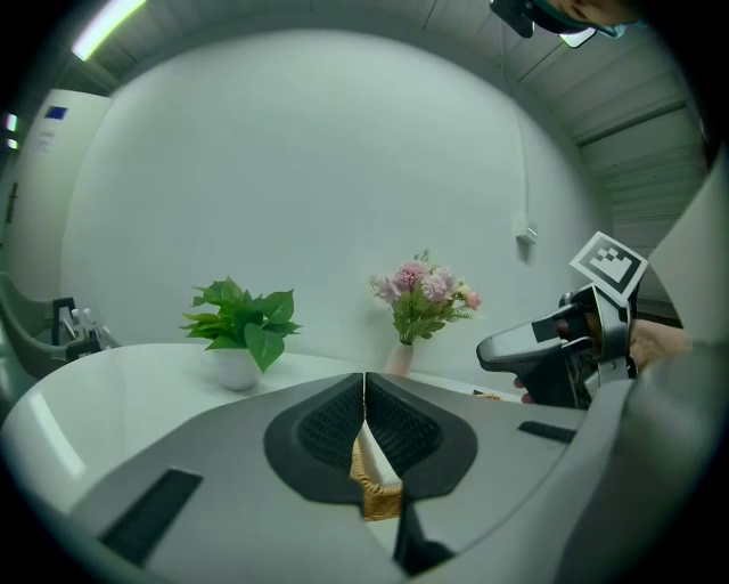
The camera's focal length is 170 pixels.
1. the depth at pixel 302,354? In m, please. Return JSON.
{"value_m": 0.454}
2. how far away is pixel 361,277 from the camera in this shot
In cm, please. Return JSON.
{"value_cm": 46.0}
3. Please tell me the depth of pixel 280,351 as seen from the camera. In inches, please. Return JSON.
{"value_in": 8.8}
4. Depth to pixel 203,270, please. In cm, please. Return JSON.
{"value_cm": 39.5}
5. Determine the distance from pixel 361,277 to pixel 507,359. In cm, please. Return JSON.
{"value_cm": 37.6}
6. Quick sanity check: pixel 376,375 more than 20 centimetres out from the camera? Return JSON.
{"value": false}
